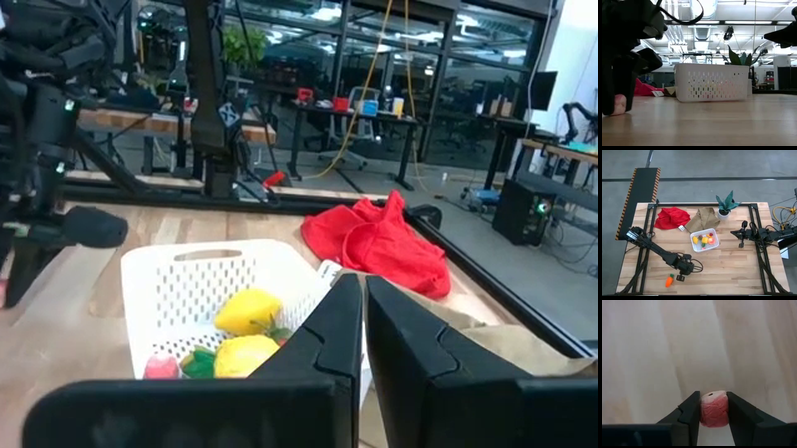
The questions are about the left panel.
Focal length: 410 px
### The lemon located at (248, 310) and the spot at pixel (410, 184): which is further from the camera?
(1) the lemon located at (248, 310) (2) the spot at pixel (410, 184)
(2)

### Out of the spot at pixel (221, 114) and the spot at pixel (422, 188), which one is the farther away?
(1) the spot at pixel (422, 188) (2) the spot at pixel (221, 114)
(1)

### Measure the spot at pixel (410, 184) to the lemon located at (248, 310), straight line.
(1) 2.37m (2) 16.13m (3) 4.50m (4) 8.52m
(3)

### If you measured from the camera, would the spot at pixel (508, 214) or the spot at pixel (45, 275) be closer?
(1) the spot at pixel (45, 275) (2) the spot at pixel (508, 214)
(1)

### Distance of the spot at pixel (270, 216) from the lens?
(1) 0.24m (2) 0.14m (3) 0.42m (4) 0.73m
(4)

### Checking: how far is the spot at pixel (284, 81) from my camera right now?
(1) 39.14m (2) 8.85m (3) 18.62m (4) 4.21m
(4)

